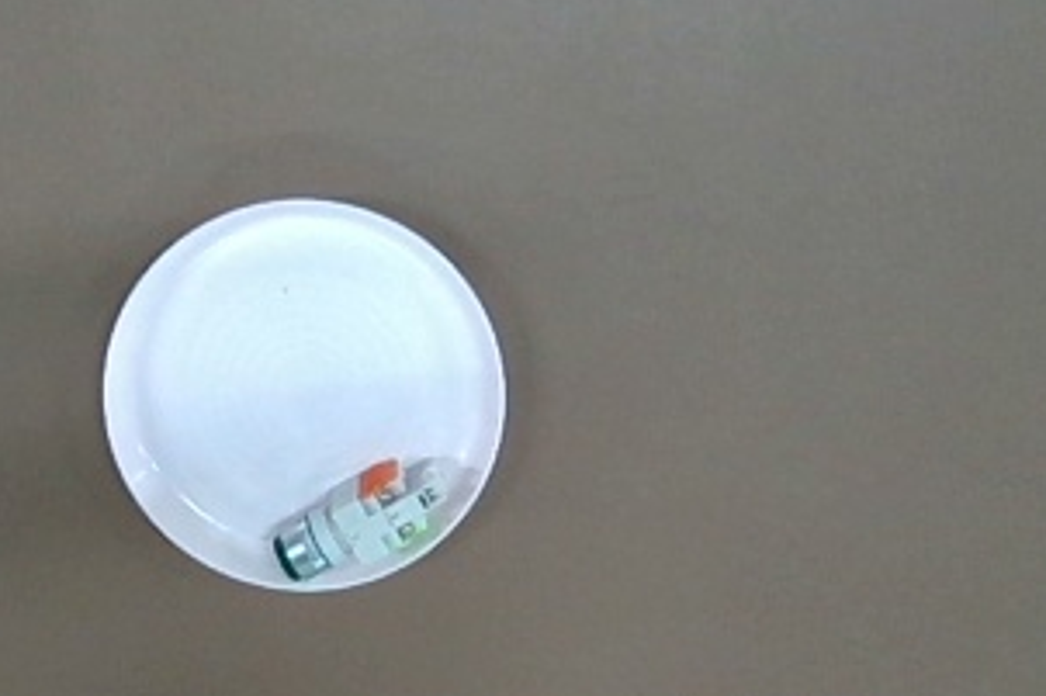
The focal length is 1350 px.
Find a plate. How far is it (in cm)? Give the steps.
Position in the image: (296, 344)
Endpoints: (105, 396), (503, 396)
Size in the image = 503 − 105 = 398 px
Real size ≈ 18.5 cm
Depth = focal length × real size ÷ size in the image = 1350 × 18.5 ÷ 398 = 62.8 cm
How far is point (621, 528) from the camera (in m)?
0.640
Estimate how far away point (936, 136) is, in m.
0.609
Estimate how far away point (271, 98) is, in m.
0.615
